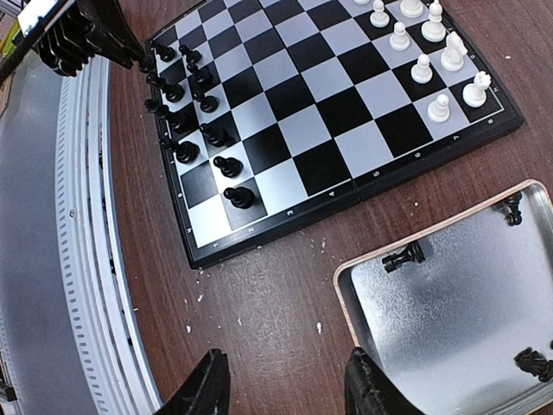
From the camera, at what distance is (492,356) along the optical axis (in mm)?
155

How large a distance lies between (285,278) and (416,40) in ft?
0.70

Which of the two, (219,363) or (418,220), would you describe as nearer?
(219,363)

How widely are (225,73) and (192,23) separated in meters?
0.10

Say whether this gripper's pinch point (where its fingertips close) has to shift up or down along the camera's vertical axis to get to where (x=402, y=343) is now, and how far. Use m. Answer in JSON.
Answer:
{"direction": "down", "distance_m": 0.043}

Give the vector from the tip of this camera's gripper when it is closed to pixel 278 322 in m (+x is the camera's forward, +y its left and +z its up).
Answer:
(0.119, 0.003, -0.035)

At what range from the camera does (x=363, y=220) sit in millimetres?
203

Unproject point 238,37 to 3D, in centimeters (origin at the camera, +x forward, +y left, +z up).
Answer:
(24.3, 4.0, 15.7)

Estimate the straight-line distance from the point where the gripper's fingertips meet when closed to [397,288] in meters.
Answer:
0.12

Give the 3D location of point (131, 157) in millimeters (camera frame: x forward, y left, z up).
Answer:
(288, 162, 51)

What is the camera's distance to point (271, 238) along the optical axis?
210 millimetres

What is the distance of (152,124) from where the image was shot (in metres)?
0.28

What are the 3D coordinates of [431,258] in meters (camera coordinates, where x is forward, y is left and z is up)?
(0.182, -0.103, -0.037)

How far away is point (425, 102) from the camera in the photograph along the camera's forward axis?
0.18 m

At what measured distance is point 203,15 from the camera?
0.874 feet

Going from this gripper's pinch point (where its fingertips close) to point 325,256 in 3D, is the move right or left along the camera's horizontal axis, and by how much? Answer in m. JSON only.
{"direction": "right", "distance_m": 0.030}

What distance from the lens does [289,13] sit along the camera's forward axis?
0.23 metres

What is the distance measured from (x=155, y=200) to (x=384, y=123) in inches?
8.39

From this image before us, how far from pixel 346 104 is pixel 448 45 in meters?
0.09

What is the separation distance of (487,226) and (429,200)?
4.8 centimetres

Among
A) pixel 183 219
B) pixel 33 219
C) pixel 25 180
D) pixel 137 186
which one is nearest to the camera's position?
pixel 183 219

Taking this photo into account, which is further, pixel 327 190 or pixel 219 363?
pixel 327 190

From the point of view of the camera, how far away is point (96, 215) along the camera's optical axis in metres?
0.30

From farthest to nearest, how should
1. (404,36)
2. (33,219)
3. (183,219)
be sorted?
1. (33,219)
2. (183,219)
3. (404,36)

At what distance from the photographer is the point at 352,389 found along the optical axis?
8.0 cm

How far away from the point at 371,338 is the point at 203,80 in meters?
0.25
